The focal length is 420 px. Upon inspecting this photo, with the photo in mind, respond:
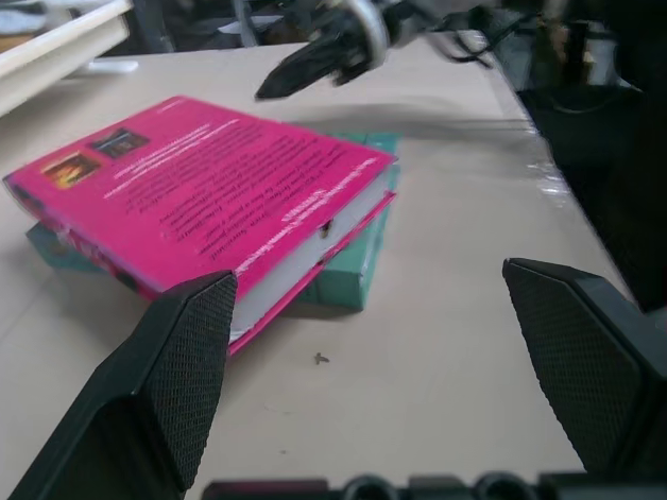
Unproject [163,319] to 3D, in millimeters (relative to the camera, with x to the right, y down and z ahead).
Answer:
(-30, 12, 72)

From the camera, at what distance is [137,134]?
1.031ft

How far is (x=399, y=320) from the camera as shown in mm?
227

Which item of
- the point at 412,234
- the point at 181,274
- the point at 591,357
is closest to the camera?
the point at 591,357

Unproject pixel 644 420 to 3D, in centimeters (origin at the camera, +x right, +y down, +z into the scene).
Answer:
(4.5, 2.5, 6.0)

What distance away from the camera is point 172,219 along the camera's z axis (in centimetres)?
23.3

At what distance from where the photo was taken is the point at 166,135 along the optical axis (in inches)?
12.16

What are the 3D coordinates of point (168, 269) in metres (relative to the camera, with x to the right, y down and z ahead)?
(-0.080, 0.009, 0.204)

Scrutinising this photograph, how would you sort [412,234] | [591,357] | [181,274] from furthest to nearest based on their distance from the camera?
[412,234]
[181,274]
[591,357]

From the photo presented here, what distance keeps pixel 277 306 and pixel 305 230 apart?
1.59 inches

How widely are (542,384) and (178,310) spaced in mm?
75

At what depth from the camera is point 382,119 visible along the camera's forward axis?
1.333 feet

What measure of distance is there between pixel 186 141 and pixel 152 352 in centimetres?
26.3

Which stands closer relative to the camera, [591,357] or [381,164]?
[591,357]

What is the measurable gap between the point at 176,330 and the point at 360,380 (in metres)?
0.146

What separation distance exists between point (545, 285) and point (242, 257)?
14.8 centimetres

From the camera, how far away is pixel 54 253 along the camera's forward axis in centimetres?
28.0

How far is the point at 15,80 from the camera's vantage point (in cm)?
44.2

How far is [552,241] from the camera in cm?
26.4

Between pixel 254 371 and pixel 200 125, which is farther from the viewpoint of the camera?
pixel 200 125

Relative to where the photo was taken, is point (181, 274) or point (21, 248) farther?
point (21, 248)

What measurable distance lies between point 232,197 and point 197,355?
0.176 meters

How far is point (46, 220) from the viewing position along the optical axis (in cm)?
25.9
